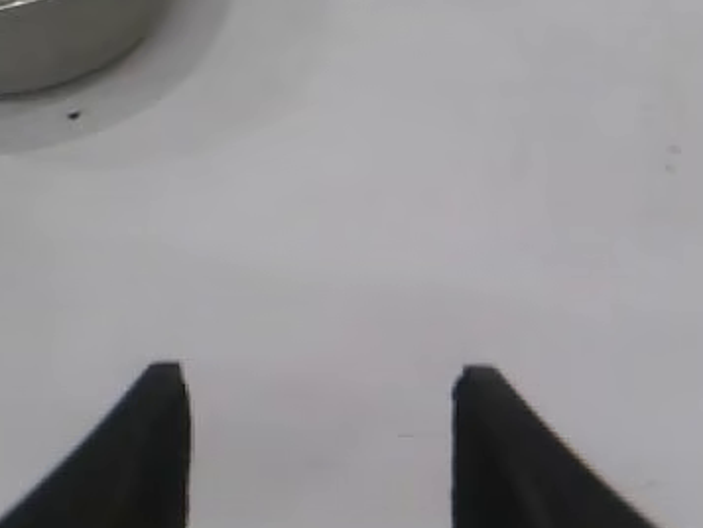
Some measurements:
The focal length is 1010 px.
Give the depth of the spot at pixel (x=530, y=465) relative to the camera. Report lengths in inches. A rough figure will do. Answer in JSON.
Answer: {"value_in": 4}
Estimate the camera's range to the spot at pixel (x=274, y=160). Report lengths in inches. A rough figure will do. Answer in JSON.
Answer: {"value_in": 16}
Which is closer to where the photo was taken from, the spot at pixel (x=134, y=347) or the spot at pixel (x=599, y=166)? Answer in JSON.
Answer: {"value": "spot at pixel (x=134, y=347)"}
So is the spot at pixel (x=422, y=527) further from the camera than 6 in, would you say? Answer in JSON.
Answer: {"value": true}
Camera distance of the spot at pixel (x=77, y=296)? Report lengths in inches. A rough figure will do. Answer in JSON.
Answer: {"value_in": 15}
